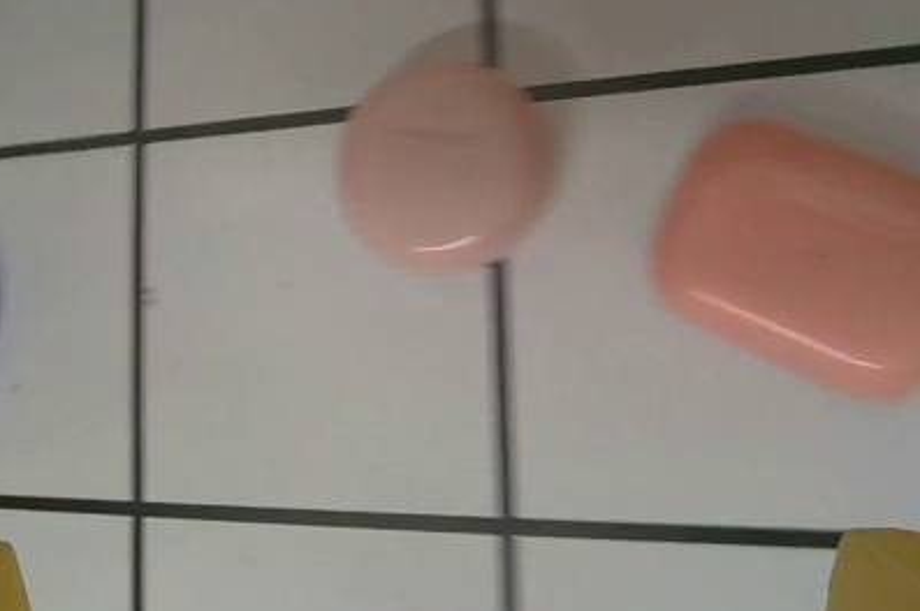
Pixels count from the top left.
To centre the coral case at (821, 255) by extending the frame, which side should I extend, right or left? Right
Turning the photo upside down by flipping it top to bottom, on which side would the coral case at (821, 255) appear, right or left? Right
